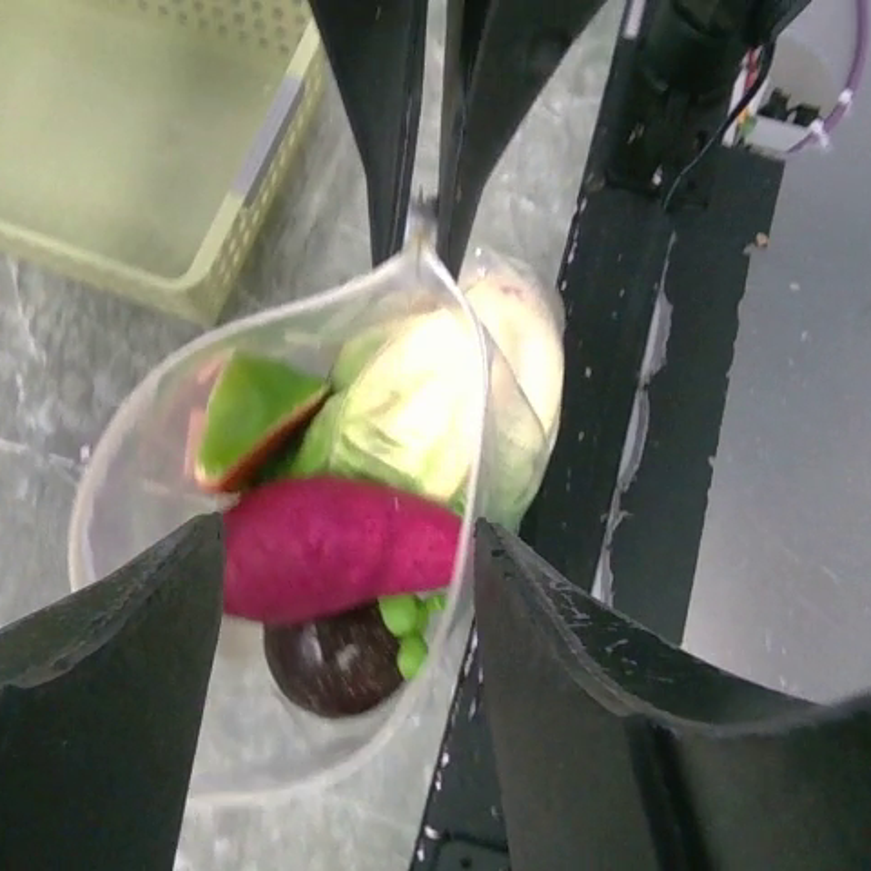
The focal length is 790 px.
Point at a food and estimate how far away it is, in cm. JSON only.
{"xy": [336, 543], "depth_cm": 26.9}
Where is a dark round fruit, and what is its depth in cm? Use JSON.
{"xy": [332, 657], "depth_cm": 31.0}
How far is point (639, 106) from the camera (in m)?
0.52
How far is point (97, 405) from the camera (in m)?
0.49
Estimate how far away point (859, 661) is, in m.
0.45
